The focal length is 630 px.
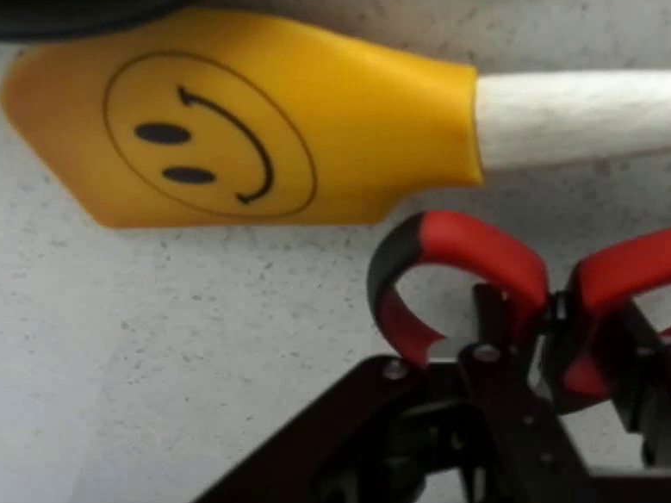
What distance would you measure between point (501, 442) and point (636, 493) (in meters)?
0.019

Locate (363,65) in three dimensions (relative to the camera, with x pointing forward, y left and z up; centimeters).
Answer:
(12.1, -0.6, 3.6)

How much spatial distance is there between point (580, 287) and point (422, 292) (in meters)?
0.070

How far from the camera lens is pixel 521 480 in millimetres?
82

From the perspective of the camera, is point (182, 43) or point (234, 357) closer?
point (182, 43)

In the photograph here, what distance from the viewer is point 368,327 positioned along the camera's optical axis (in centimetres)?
22.2

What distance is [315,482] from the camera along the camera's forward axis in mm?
91

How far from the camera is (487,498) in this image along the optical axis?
8.5 cm

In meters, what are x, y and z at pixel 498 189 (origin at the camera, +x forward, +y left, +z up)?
(0.159, -0.042, 0.016)

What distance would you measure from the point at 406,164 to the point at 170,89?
2.00 inches

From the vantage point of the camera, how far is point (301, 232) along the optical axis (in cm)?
18.4

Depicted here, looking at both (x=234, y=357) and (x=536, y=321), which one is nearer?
(x=536, y=321)

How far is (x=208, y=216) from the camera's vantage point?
16.6 centimetres

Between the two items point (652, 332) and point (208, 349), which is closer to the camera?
point (652, 332)

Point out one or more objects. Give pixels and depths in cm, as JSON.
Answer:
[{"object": "yellow smiley spatula", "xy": [226, 131], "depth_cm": 13.9}]

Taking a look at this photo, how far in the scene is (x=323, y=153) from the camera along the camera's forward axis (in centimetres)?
13.7

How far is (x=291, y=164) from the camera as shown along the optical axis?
14.2cm
